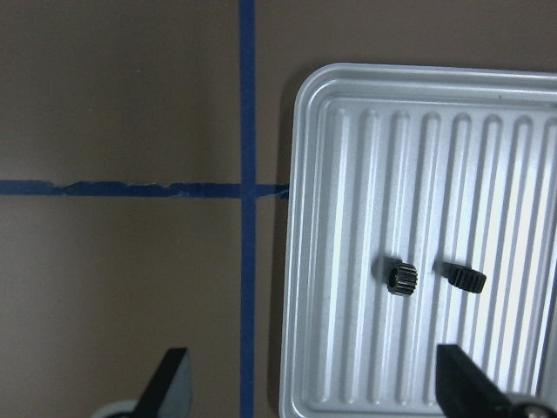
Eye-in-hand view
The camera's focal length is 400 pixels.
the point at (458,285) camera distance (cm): 26
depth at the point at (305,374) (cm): 28
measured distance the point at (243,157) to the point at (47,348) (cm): 20
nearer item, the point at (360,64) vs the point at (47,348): point at (360,64)
